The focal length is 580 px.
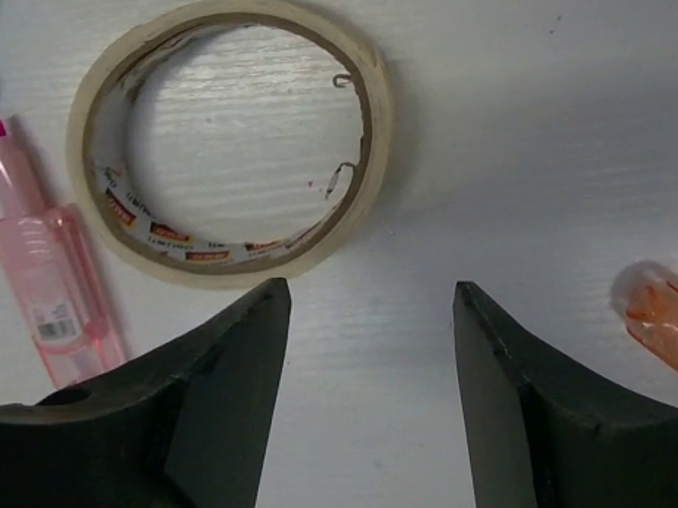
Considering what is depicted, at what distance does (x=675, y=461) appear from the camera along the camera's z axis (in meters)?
0.04

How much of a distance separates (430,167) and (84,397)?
0.12 m

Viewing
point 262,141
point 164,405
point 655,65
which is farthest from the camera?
point 262,141

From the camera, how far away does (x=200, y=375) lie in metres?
0.09

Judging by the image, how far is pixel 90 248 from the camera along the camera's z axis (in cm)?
20.3

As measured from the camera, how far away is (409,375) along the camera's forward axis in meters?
0.20

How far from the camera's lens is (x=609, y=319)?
18.0 centimetres

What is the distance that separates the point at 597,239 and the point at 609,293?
0.061ft

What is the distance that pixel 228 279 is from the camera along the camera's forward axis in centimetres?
18.0

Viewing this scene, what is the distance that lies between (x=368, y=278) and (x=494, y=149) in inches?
2.26

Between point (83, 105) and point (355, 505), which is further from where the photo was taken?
point (355, 505)

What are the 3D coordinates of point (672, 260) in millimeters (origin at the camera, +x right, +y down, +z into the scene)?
(103, 2, 170)

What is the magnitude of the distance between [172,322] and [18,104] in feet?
0.28

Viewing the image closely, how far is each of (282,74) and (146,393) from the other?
0.12 m

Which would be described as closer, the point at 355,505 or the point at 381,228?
the point at 381,228

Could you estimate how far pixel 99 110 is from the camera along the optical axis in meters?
0.17

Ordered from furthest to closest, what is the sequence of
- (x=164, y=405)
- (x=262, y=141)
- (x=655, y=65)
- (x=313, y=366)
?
(x=313, y=366) > (x=262, y=141) > (x=655, y=65) > (x=164, y=405)

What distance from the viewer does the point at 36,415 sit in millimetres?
65

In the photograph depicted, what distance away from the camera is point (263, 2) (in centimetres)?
15.3

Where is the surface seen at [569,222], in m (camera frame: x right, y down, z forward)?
(0.071, -0.010, 0.172)

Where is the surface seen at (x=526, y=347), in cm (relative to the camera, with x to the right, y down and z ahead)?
(3.2, 1.6, 9.7)

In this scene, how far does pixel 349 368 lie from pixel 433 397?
31 mm

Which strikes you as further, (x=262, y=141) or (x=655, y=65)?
(x=262, y=141)
